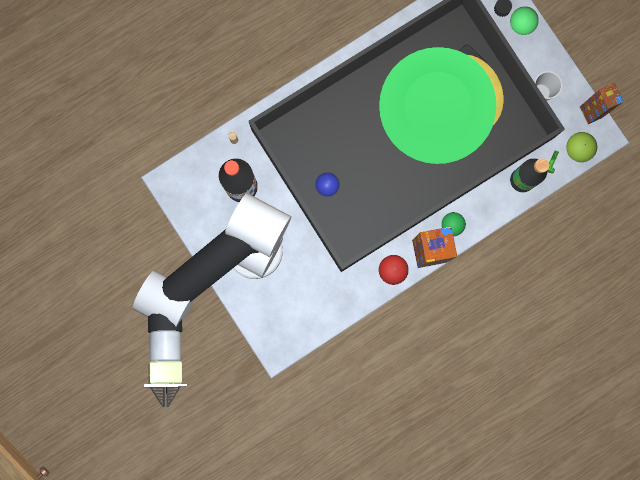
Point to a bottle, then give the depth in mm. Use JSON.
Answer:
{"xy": [237, 179], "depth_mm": 2370}

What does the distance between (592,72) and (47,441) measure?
1918 mm

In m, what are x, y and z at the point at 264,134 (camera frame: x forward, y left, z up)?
(2.612, 0.132, 0.251)

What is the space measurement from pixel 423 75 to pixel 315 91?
0.257 meters

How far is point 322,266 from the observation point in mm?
2588

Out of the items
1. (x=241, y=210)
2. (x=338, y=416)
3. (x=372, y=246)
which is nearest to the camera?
(x=241, y=210)

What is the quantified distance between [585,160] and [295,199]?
2.245 feet

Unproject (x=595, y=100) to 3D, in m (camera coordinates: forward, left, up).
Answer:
(2.490, -0.625, 0.317)

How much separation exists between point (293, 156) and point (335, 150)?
10.1cm

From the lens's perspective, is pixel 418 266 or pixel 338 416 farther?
pixel 338 416

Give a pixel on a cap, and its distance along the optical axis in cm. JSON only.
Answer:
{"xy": [503, 7], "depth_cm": 261.5}

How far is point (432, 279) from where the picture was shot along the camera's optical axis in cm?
319.0

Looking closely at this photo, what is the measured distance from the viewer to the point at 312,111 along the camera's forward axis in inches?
103.01

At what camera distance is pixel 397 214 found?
259.6 centimetres

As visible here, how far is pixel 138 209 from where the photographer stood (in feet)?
10.522

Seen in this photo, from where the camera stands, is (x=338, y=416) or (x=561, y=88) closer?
(x=561, y=88)

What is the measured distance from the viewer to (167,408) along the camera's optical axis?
3158mm

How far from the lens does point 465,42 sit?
2.631 metres

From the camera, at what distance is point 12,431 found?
3.153 metres
